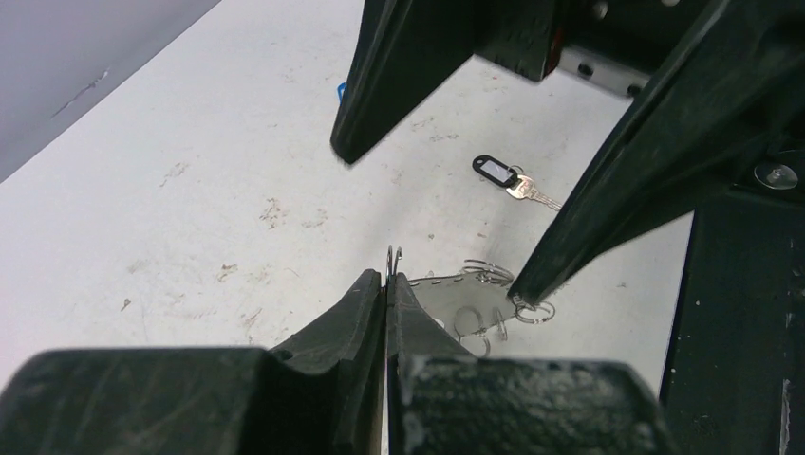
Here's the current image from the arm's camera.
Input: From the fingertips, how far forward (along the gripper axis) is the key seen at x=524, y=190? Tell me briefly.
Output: 0.188 m or so.
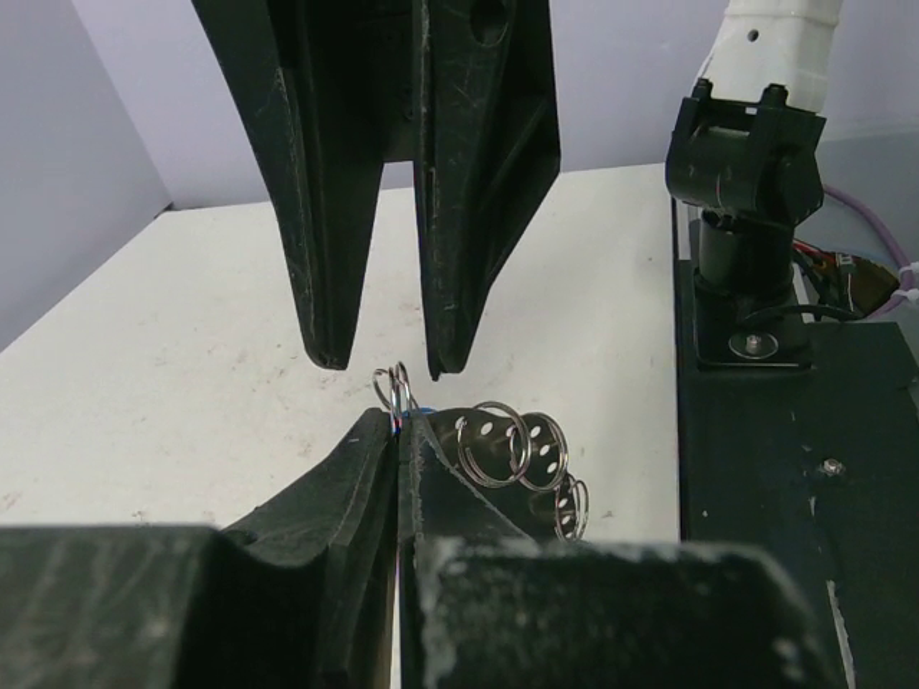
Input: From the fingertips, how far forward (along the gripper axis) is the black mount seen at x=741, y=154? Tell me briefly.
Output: 0.254 m or so.
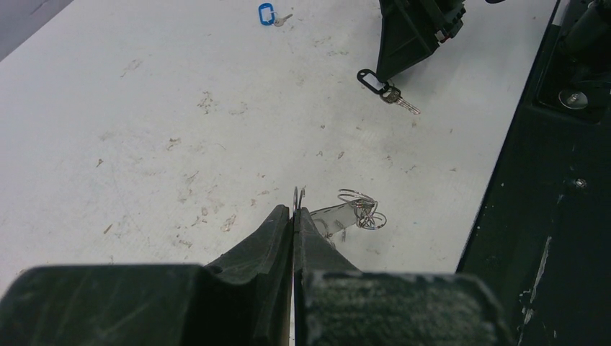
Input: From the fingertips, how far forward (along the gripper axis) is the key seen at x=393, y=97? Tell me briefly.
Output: 0.241 m or so.
